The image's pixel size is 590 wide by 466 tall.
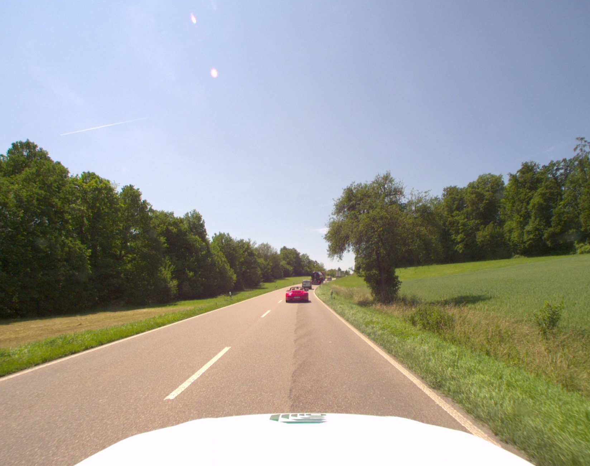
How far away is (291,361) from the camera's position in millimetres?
6567

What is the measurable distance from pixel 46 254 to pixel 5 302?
6.16 meters

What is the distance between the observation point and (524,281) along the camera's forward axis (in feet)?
119

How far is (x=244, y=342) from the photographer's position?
900cm

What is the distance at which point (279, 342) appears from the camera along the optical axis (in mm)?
8737

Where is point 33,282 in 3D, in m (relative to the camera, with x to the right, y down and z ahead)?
(-26.70, 5.03, 35.03)

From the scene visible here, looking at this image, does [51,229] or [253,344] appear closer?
[253,344]

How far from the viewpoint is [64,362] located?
7.02 metres

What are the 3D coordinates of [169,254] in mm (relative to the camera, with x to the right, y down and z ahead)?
(-24782, 4264, 68981)

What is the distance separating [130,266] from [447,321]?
161ft

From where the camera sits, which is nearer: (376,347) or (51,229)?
(376,347)

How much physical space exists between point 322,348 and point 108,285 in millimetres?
51319

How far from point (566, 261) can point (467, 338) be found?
65.4 metres

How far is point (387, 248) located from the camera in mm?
26993

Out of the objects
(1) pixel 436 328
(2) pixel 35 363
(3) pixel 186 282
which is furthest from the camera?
(3) pixel 186 282

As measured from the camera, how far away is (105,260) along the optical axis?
4871cm

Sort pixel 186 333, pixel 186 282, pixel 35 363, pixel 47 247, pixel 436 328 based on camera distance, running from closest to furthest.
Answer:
pixel 35 363 → pixel 186 333 → pixel 436 328 → pixel 47 247 → pixel 186 282

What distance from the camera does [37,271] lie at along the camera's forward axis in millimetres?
36329

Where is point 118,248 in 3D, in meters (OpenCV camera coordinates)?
(-24.98, 2.26, 49.42)

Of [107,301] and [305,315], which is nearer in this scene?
[305,315]

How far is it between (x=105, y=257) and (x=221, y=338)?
51.8 meters

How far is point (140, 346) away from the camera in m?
8.78

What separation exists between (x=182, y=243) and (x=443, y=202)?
2319 inches
